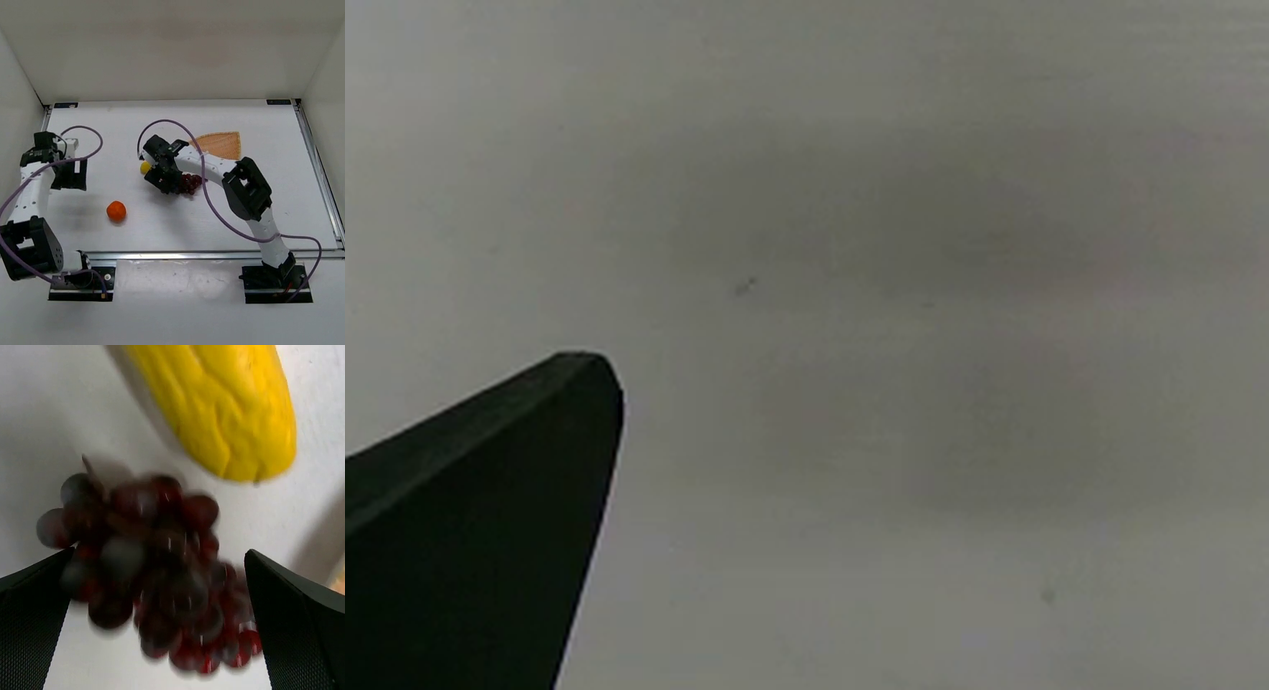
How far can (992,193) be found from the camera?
0.835 feet

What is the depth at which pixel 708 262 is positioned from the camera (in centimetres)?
27.2

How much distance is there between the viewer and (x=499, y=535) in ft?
0.419

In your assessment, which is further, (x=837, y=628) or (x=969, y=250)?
(x=837, y=628)

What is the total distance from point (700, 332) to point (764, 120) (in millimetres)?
51

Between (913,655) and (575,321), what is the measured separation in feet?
0.383

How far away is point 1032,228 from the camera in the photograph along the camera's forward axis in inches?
10.13

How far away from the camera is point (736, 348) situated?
0.283 m

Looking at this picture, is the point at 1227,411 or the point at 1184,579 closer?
the point at 1227,411

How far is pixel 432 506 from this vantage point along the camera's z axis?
11.5 centimetres

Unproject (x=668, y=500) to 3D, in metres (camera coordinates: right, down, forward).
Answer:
(-0.030, 0.035, 0.308)

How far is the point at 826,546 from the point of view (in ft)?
1.014

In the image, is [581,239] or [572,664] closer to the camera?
[581,239]

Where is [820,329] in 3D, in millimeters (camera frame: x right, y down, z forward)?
(3, -4, 277)

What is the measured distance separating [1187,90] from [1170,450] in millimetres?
85

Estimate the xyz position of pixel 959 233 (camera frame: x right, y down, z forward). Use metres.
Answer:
(0.031, -0.023, 0.260)

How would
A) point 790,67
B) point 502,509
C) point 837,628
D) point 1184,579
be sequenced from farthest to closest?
point 837,628 → point 1184,579 → point 790,67 → point 502,509

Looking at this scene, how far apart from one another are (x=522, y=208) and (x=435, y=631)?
0.547 ft

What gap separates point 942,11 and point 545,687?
14.5 cm

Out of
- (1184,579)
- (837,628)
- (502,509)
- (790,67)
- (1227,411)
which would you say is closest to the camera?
(502,509)

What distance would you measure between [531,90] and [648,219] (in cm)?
3.3

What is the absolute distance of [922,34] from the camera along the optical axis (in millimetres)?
239

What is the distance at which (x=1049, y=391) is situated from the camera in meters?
0.277
